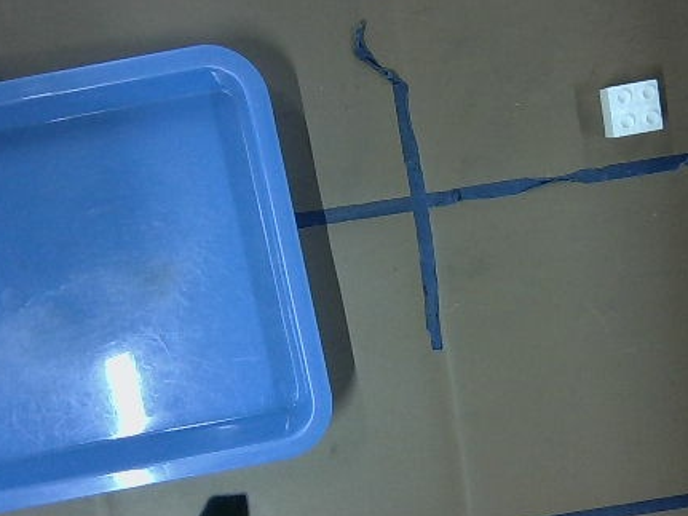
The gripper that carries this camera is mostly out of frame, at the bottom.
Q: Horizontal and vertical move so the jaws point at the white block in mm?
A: right by 121 and up by 106
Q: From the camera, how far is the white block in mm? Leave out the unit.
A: 464
